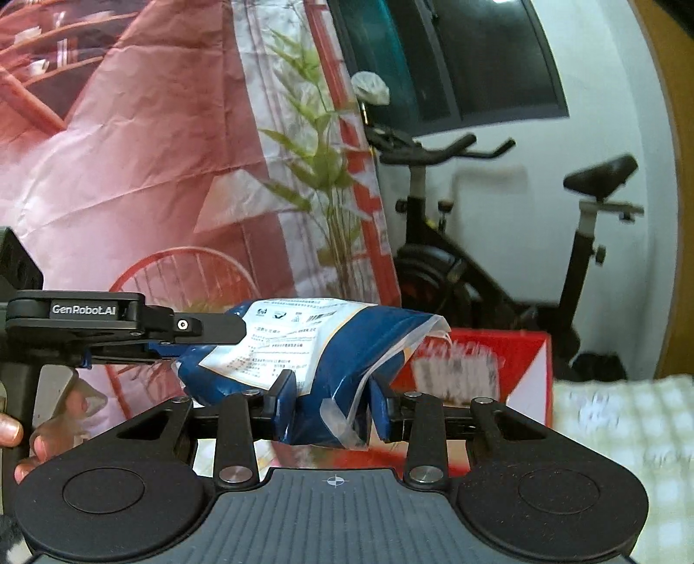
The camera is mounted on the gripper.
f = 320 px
1. Find the distance between point (269, 133) and the camera.
A: 0.743 metres B: 0.520 metres
A
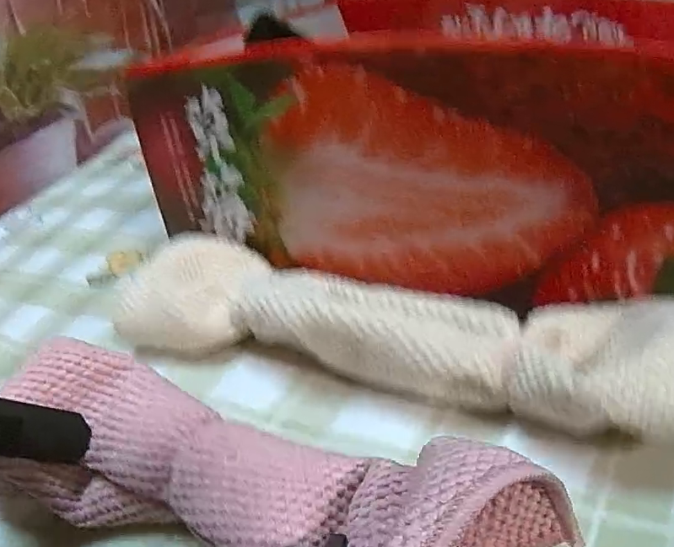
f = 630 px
2. Find the distance between point (105, 252) and the camera.
A: 0.440 metres B: 0.217 metres
A
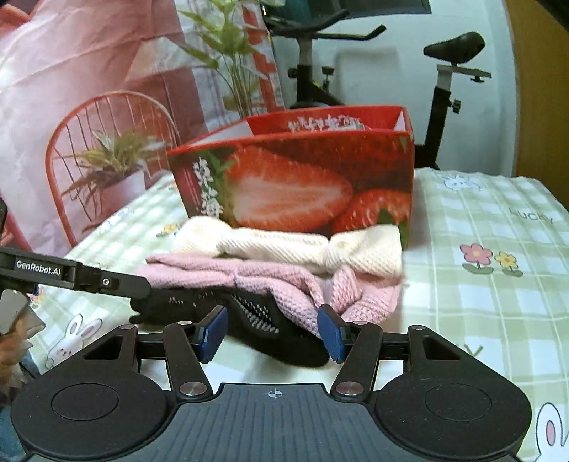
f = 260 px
3. Find the distance between point (493, 196) and the camera.
A: 0.146 metres B: 0.317 metres
B
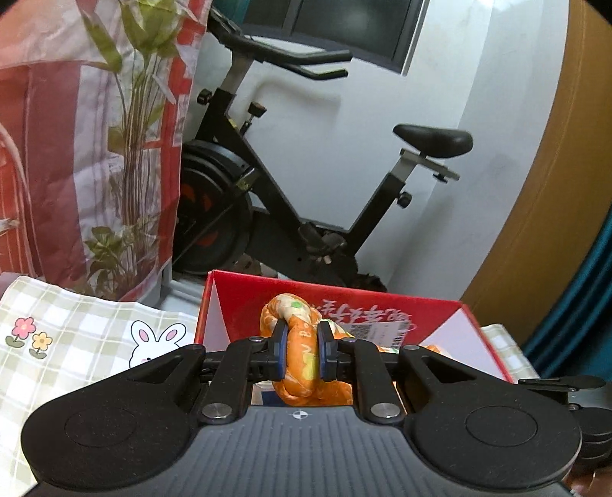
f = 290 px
4. Find the distance between point (290, 205) and the camera.
A: 3.436 metres B: 0.911 metres C: 1.769 metres
B
